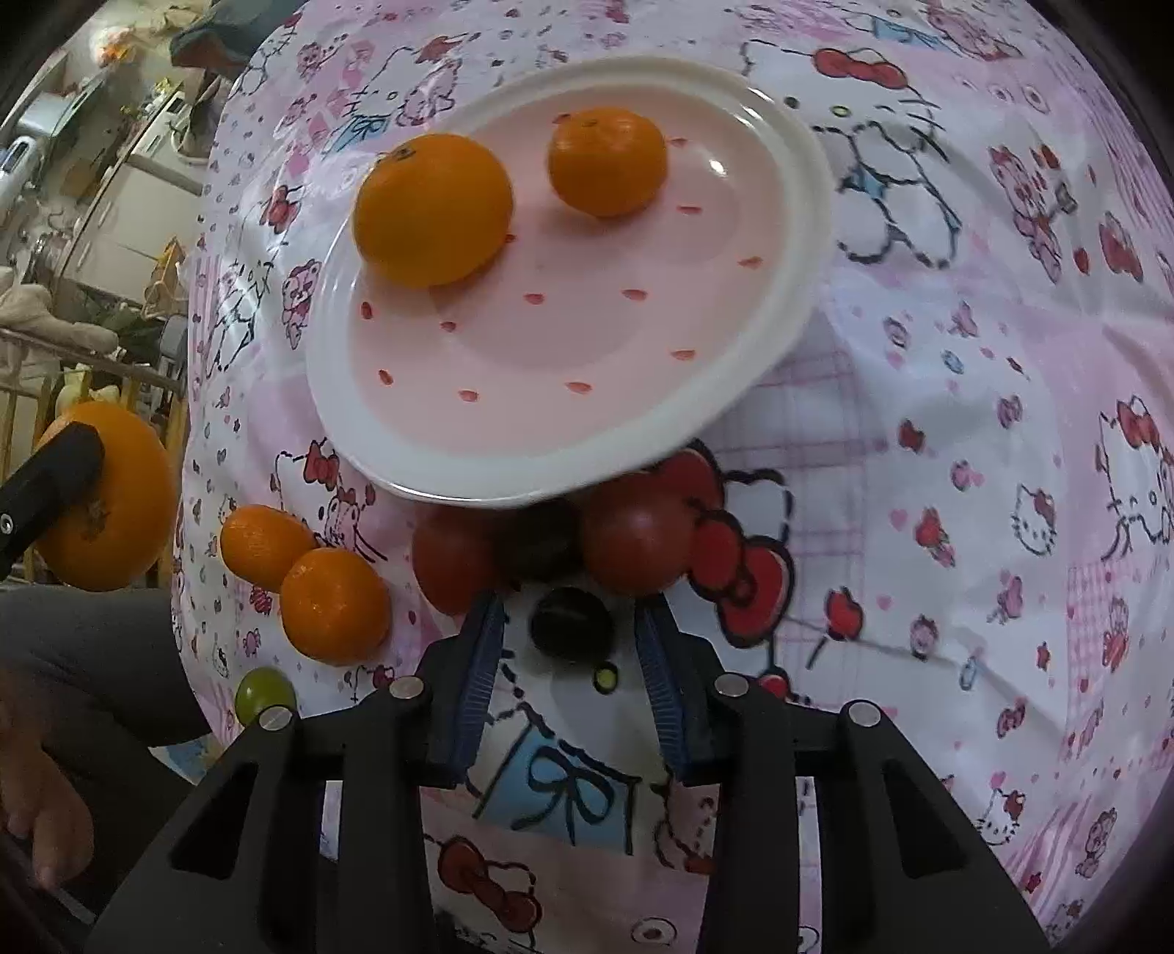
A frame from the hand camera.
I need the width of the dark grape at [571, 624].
2.4cm
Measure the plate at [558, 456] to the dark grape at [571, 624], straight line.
4.4cm
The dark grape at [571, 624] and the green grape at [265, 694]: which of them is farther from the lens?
the green grape
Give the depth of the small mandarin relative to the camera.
11.6cm
